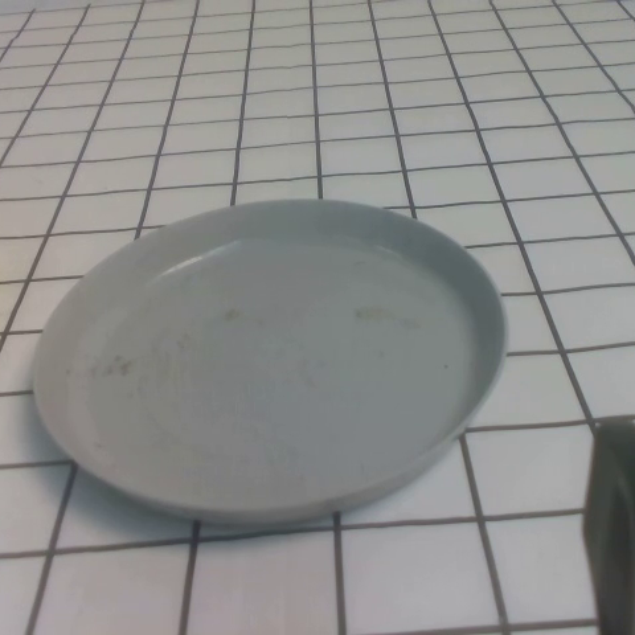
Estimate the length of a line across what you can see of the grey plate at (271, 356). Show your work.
Real size ≈ 18.5 cm
Edges: (33, 361), (503, 361)
Size in pixels = 503 − 33 = 470 px
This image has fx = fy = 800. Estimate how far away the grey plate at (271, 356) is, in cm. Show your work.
Distance = focal length × real size ÷ size in pixels = 800 × 18.5 ÷ 470 = 31.5 cm
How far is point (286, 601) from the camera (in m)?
0.249
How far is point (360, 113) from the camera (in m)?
0.514
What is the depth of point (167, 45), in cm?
61.9
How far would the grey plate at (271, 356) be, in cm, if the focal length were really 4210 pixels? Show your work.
Distance = focal length × real size ÷ size in pixels = 4210 × 18.5 ÷ 470 = 165.7 cm
